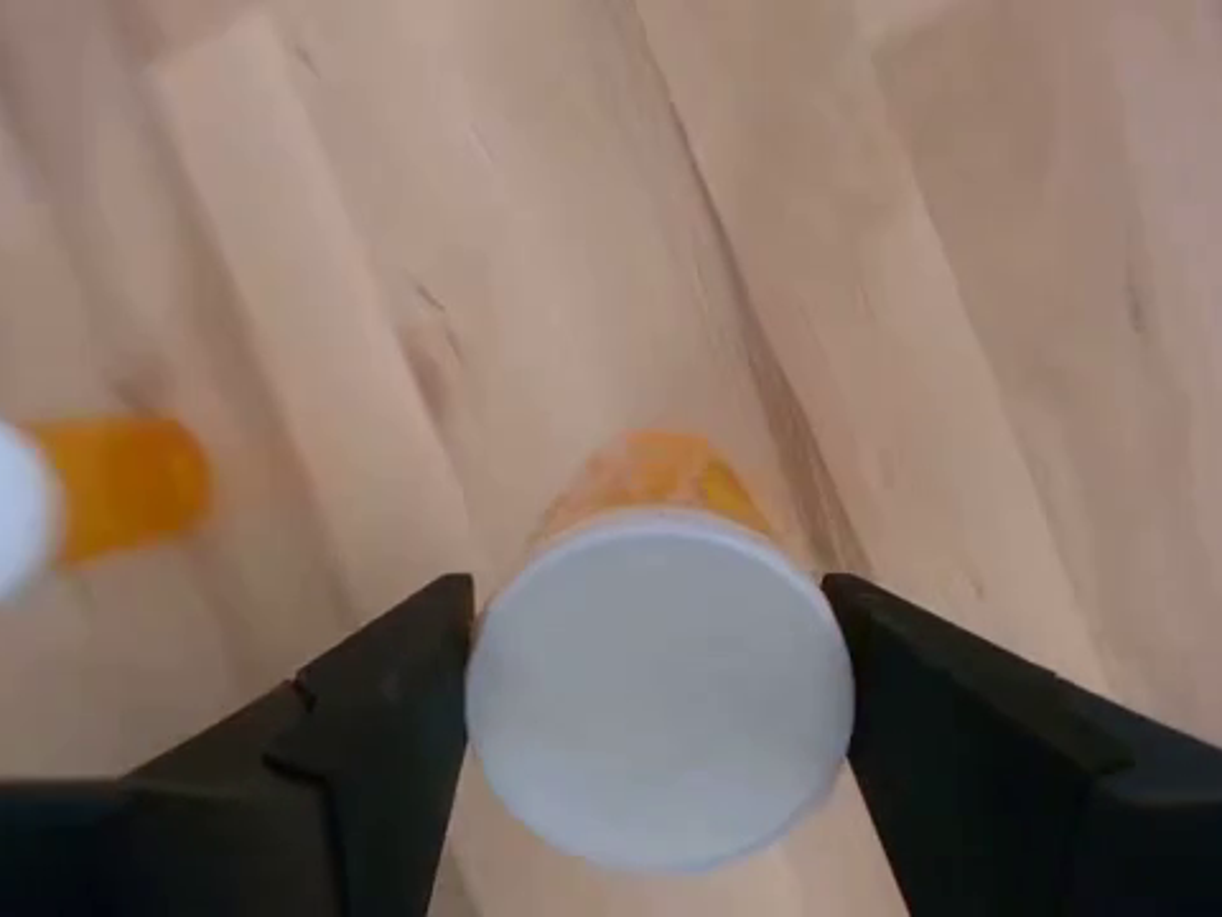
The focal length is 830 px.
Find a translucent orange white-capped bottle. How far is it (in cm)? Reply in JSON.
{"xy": [655, 668], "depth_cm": 9.2}
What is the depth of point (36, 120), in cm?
24.5
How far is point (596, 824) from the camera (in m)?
0.096
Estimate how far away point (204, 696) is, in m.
0.255
